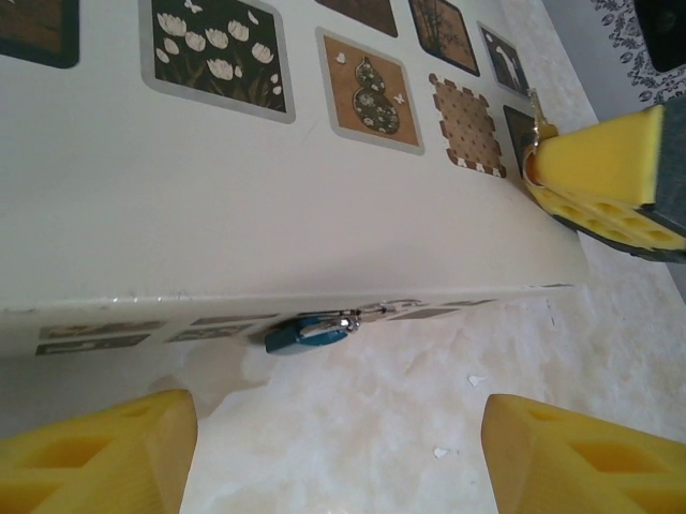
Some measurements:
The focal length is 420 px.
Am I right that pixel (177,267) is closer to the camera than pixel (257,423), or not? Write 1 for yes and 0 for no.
1
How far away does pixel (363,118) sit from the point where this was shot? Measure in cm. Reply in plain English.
Roughly 13.1 centimetres from the viewpoint.
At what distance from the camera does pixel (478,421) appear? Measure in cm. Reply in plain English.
24.1 centimetres from the camera.
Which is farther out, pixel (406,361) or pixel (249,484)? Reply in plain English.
Pixel (406,361) is the more distant one.
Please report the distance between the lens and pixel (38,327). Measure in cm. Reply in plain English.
Close to 8.0 centimetres.
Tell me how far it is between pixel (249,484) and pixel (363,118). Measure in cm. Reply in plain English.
It comes to 13.9 centimetres.
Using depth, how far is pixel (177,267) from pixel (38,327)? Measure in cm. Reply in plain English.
Close to 2.8 centimetres.
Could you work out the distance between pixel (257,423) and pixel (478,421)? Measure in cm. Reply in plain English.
13.7 centimetres or so.
